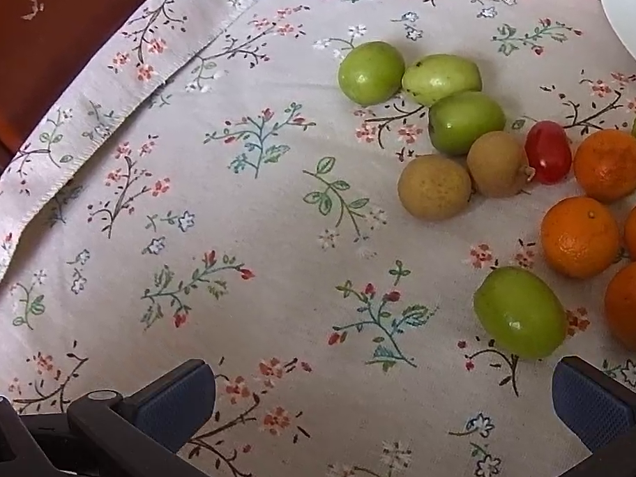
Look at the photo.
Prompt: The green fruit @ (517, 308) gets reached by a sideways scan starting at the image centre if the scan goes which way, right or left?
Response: right

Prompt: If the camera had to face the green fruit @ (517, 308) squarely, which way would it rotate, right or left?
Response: right

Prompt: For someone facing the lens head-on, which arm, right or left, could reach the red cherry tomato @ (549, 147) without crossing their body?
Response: left

